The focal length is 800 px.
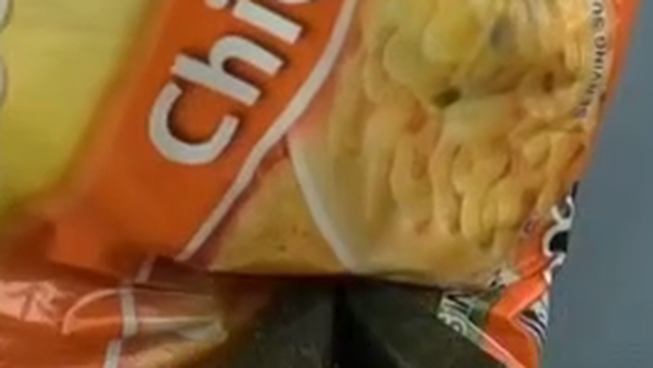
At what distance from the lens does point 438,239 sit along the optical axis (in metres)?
0.086

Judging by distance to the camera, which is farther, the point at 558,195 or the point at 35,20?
the point at 558,195

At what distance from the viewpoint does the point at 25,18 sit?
67 mm

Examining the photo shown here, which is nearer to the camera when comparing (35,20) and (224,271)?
(35,20)

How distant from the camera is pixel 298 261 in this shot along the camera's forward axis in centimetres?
8.4

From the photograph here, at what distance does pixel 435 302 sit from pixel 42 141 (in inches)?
1.87

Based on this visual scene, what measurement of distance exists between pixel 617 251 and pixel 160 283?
5.7 cm

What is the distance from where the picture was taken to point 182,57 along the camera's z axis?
0.072 m

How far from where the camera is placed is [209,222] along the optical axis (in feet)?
0.263

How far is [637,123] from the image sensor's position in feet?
0.354

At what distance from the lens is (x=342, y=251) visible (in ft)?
0.275

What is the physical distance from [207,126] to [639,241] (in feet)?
0.196

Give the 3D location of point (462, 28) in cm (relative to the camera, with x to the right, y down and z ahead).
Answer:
(1.3, -1.5, 7.7)

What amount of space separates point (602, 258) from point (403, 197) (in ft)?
0.112

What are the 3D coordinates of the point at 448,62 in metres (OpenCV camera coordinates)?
(0.012, -0.012, 0.078)

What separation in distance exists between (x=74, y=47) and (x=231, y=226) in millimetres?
24

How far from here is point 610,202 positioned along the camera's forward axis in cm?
10.5

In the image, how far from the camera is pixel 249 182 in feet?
0.261

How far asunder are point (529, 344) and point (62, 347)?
0.054m

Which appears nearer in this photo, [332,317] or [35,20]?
[35,20]

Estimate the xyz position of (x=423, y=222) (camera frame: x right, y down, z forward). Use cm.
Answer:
(1.0, 0.4, 8.5)
